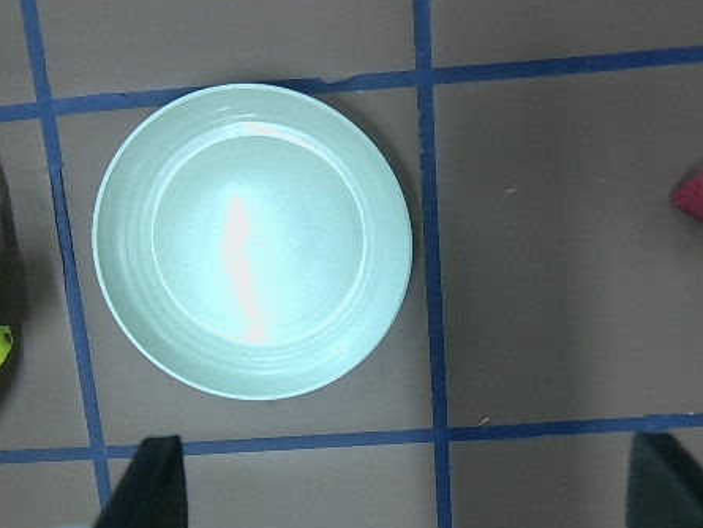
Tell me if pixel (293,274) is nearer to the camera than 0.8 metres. Yep
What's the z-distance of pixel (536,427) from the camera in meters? The depth is 0.50 metres.
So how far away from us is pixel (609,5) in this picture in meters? Depth: 0.44 metres.
